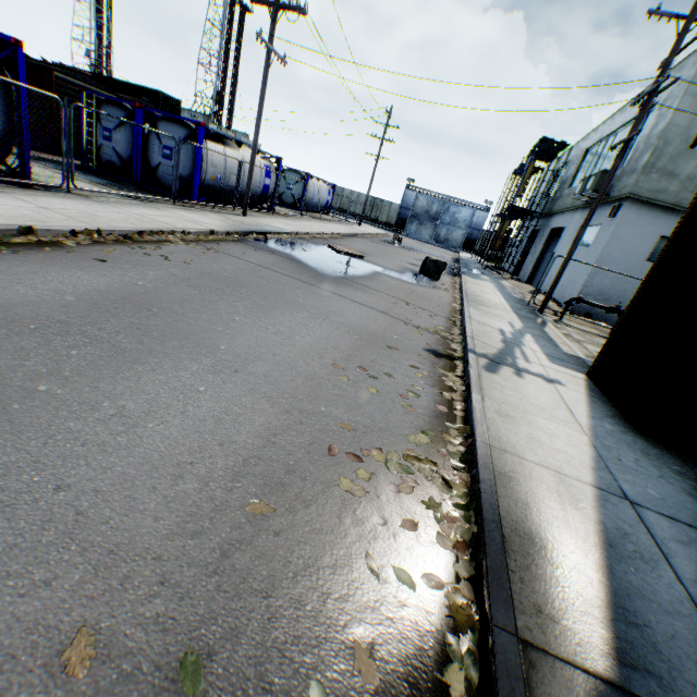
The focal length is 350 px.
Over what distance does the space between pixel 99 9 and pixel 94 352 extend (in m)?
105

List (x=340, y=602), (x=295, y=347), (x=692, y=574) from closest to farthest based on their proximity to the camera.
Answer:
(x=340, y=602)
(x=692, y=574)
(x=295, y=347)

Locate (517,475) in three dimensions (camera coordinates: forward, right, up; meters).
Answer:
(3.21, 1.56, -1.17)

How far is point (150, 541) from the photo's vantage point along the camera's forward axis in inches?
78.1

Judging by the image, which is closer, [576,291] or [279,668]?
[279,668]

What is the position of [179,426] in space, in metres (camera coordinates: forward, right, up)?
(2.88, -1.40, -0.64)

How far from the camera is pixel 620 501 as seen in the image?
329 centimetres

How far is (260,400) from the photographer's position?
139 inches

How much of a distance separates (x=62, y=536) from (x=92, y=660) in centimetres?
68

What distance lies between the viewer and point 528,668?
5.70ft

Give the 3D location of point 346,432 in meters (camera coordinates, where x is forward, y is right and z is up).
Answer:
(3.42, -0.02, -0.83)

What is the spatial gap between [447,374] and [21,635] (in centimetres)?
506

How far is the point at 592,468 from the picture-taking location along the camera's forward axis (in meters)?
3.70

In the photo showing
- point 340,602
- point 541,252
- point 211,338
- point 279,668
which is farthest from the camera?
point 541,252

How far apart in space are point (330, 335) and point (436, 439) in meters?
2.57

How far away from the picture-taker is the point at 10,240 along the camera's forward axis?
555 cm

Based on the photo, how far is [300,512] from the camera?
2.44 meters

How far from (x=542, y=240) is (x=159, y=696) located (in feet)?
94.8

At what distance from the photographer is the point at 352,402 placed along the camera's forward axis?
156 inches

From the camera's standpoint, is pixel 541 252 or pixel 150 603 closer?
pixel 150 603

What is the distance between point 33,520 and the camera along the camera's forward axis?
192 cm

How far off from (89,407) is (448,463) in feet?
10.4

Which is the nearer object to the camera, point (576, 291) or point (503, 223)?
point (576, 291)
